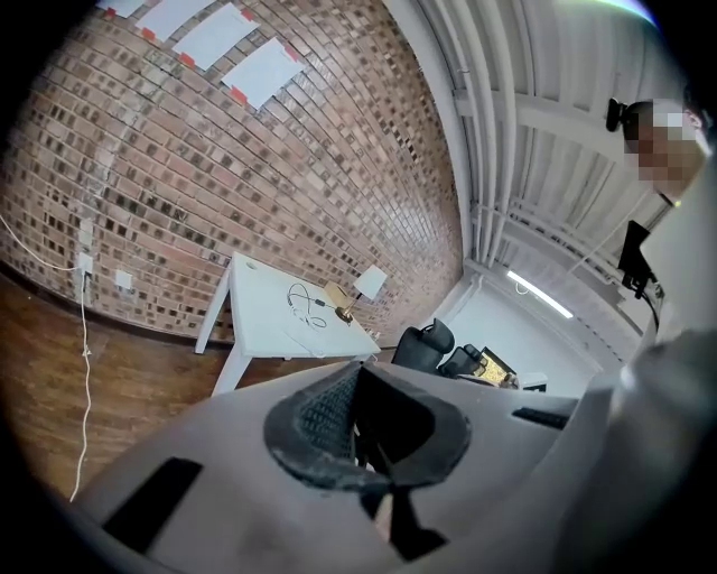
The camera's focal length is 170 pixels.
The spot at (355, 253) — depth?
Estimated at 1.266 m.

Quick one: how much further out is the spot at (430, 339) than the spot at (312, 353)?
I'd say 0.374 m.

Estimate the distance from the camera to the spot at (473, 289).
I'd estimate 3.326 m.

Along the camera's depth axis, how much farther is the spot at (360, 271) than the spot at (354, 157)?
0.599 m more distance.

